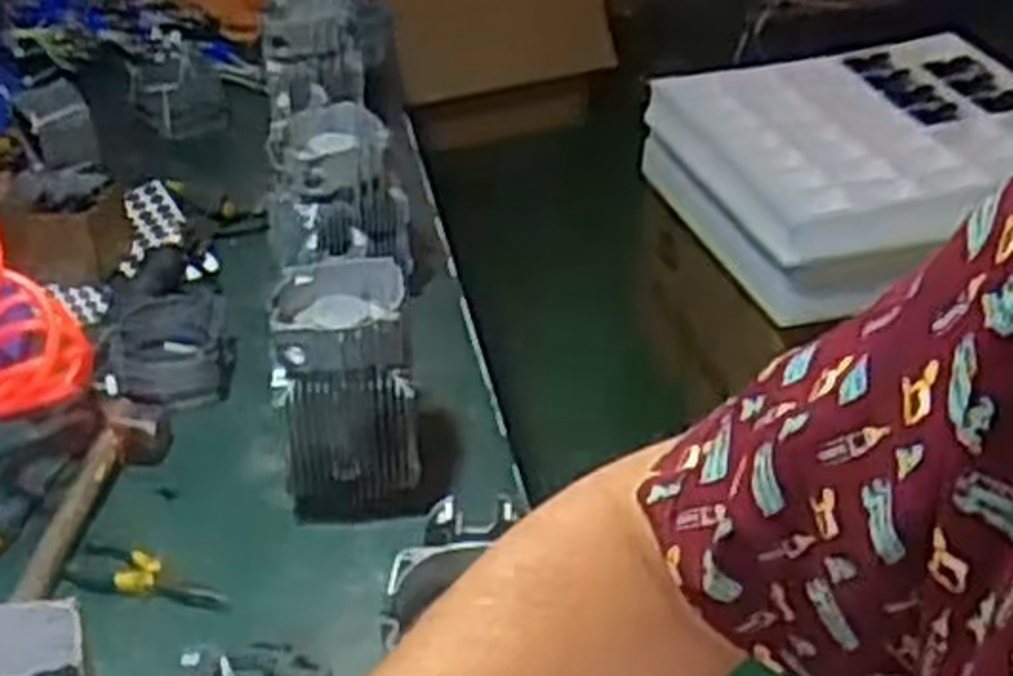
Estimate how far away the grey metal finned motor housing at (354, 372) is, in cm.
114.7
